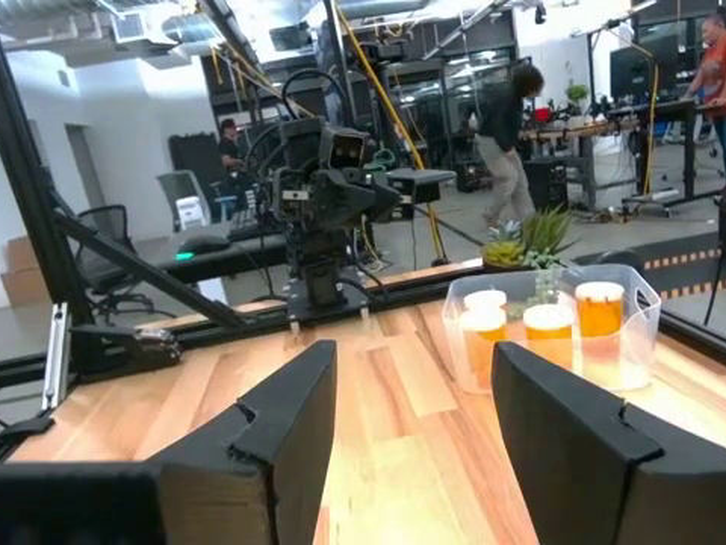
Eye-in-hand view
What distance separates the point at column 129, row 264 from the camera in meters? Use a full sentence. Answer: The distance from the camera to the point at column 129, row 264 comes out to 0.72 m.
Camera distance of the point at column 148, row 183 in meters? Use a full sentence. Answer: The point at column 148, row 183 sits 5.05 m from the camera.
What distance is the point at column 138, row 345 from the camera at in meters? Use a full sentence. Answer: From the lens, the point at column 138, row 345 is about 0.69 m away.
Need to know if the point at column 646, row 111 is further from the camera than the point at column 168, row 150. Write 1 for yes and 0 for no. Answer: 0
Please estimate how far the point at column 168, row 150 lies from the point at column 138, row 345. Measure in meters. Use a full sentence. Answer: The distance separating the point at column 168, row 150 and the point at column 138, row 345 is roughly 4.81 m.
What distance separates the point at column 645, row 221 from the camera in meters? Use a full sentence. Answer: In camera coordinates, the point at column 645, row 221 has a depth of 4.02 m.
